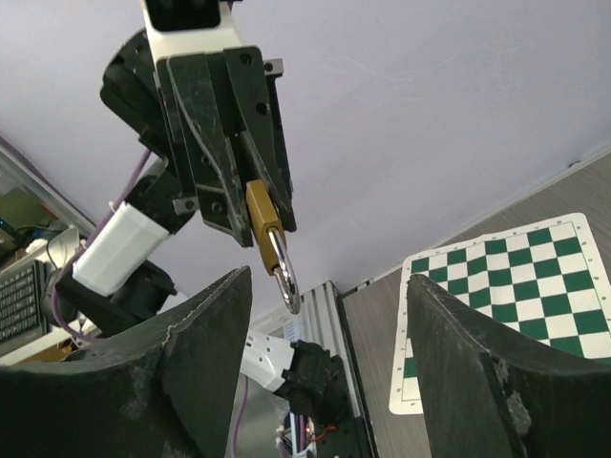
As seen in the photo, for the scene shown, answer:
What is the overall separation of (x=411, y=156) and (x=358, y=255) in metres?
0.246

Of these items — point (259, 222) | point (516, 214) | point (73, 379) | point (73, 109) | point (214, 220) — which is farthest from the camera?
point (516, 214)

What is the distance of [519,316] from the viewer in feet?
1.992

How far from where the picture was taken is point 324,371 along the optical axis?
609mm

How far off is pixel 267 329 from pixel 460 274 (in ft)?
1.446

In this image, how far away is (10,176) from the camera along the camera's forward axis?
72.5 cm

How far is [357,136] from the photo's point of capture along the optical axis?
2.517 feet

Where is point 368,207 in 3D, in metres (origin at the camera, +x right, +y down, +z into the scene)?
(0.132, -0.044, 0.848)

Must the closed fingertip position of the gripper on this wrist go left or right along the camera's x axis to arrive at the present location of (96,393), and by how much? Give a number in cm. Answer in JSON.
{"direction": "left", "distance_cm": 3.4}

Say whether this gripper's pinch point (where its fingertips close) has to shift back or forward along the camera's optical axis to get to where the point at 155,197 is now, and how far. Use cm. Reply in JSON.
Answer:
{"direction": "forward", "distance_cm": 27.4}

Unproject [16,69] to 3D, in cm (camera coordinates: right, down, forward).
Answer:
(-44.2, -24.6, 66.1)

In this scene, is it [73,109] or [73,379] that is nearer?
[73,379]

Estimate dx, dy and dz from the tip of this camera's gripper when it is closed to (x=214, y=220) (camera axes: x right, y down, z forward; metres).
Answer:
(-0.063, -0.022, 0.111)

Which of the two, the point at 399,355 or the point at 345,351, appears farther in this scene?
the point at 345,351

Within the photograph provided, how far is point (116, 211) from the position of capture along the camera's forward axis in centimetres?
44.5

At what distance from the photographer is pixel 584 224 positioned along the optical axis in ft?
2.146

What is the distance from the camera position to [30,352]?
756mm

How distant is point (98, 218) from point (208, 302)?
785mm

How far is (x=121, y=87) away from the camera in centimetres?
32.6

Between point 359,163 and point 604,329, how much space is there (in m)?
0.480

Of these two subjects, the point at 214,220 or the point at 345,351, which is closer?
the point at 214,220

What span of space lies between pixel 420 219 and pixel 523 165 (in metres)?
0.238

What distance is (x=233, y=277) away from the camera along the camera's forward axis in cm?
13.2

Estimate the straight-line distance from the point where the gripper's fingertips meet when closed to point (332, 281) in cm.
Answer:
80.2

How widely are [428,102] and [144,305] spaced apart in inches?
22.75

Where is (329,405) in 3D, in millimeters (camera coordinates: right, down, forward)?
(38, 268, 625)

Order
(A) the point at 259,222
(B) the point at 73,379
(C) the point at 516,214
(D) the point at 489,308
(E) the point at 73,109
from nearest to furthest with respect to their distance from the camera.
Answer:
(B) the point at 73,379, (A) the point at 259,222, (D) the point at 489,308, (E) the point at 73,109, (C) the point at 516,214
